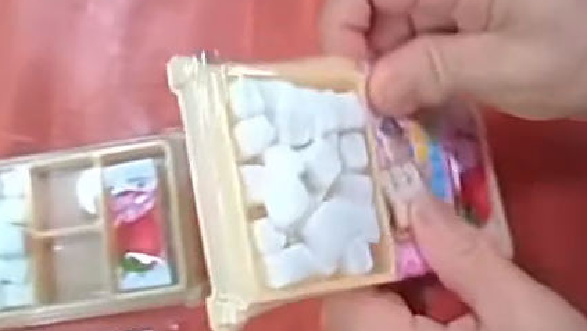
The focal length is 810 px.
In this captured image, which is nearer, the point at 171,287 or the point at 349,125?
the point at 349,125

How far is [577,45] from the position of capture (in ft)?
0.835

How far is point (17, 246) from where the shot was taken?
36.1 centimetres

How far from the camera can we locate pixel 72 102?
385 mm

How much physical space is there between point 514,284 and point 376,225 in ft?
0.153

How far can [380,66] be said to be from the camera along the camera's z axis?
0.268 metres

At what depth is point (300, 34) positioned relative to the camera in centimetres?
38.9

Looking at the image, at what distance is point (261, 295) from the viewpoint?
0.224 m

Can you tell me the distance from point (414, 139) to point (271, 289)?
8.4cm

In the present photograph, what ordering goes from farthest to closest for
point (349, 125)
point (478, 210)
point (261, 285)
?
point (478, 210) → point (349, 125) → point (261, 285)

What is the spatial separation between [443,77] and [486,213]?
6.2cm

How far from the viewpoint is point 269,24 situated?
38.9cm

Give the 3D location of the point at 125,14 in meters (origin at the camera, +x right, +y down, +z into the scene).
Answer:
(-0.081, -0.072, 0.387)

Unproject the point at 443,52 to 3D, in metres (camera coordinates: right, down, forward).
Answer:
(0.049, -0.037, 0.265)

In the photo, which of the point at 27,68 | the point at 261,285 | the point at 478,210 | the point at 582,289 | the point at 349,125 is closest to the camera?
the point at 261,285

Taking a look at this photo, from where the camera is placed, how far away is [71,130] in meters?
0.382

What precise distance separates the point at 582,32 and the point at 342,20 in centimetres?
7.6

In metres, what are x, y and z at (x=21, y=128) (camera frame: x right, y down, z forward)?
(-0.130, -0.018, 0.384)

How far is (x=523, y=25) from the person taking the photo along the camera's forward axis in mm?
255

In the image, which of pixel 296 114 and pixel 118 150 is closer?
pixel 296 114

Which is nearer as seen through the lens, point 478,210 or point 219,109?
point 219,109

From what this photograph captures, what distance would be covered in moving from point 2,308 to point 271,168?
0.185 meters

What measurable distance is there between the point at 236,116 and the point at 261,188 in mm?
22
